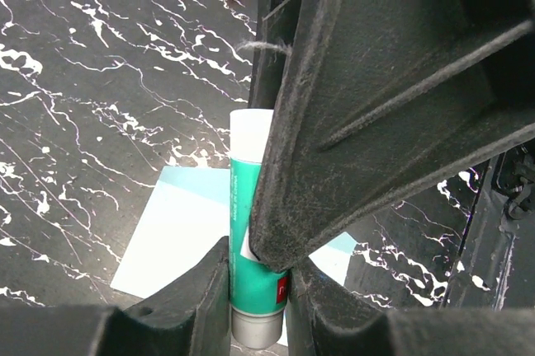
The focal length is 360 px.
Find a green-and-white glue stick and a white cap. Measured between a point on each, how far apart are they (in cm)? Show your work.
Green-and-white glue stick: pixel (259, 284), depth: about 10.5 cm
White cap: pixel (249, 119), depth: about 9.4 cm
Difference across the image: about 4.6 cm
Depth difference = 10.5 - 9.4 = 1.1 cm
Total distance = sqrt(difference across the image^2 + depth difference^2) = sqrt(4.6^2 + 1.1^2) = 4.7 cm
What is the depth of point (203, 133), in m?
0.383
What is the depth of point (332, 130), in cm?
8.2
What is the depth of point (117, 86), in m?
0.370
